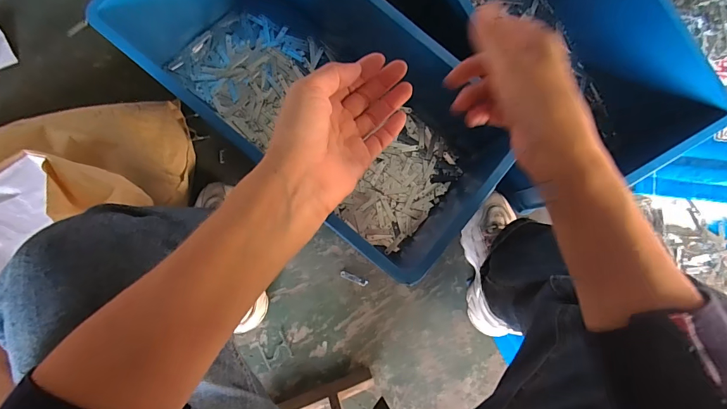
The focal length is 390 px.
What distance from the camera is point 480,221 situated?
690mm

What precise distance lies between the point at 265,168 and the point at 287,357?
576 mm

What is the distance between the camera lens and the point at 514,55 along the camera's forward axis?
0.229m

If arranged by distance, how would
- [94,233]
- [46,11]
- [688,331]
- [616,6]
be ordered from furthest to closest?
1. [46,11]
2. [616,6]
3. [94,233]
4. [688,331]

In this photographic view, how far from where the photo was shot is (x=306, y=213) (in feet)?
0.730

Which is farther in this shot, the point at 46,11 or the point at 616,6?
the point at 46,11

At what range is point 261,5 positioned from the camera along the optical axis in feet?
2.489

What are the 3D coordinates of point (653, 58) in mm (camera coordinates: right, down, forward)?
(498, -251, 667)

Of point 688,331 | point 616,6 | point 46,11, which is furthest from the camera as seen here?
point 46,11

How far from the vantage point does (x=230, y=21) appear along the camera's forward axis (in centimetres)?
75.5

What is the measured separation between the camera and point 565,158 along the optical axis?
0.216m

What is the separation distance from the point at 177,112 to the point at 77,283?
0.549m

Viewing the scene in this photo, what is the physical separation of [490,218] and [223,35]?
60.5 centimetres

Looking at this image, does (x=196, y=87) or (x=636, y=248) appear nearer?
(x=636, y=248)

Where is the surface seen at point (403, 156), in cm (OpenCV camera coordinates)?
(7.6, -9.1, 73.5)

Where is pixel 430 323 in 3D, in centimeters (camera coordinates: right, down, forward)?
(12.7, 22.4, 72.9)

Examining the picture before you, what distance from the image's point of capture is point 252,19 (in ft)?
2.503

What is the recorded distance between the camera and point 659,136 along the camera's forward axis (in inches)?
27.59

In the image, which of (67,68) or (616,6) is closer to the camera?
(616,6)

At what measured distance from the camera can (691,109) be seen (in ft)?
2.091

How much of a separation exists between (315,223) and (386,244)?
0.500m

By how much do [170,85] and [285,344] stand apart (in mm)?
470

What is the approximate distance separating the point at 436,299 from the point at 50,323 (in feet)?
1.994
